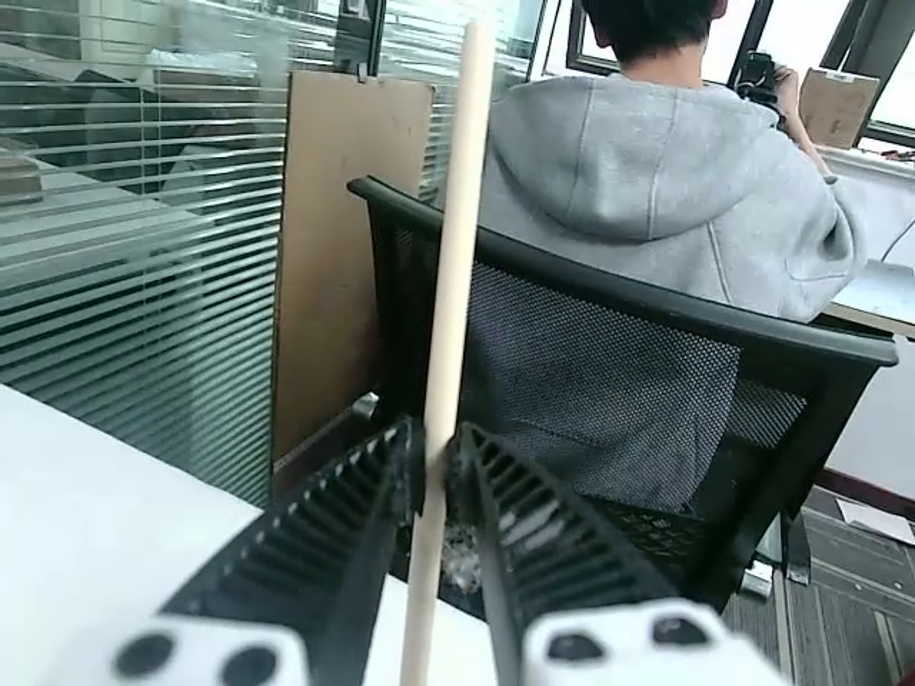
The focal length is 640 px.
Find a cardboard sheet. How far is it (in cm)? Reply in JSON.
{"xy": [353, 129], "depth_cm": 109.9}
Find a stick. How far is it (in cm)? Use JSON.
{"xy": [475, 86], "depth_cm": 13.4}
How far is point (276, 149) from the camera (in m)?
0.982
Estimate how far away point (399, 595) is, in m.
0.433
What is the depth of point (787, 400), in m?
0.572
